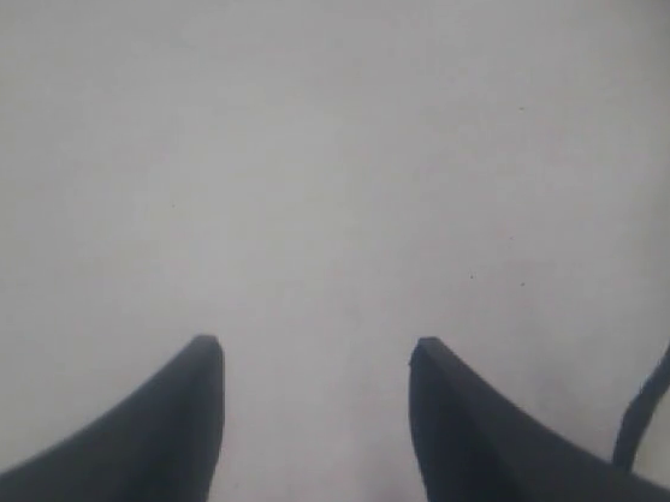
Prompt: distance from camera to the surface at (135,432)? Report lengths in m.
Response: 0.079 metres.

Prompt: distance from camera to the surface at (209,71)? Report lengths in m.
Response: 0.402 metres.

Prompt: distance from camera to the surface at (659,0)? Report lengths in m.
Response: 0.335 metres.

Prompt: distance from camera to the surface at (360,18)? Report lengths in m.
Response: 0.391 metres.

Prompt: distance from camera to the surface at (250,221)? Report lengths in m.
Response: 0.327 metres.

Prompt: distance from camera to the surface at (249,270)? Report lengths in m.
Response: 0.313 metres.

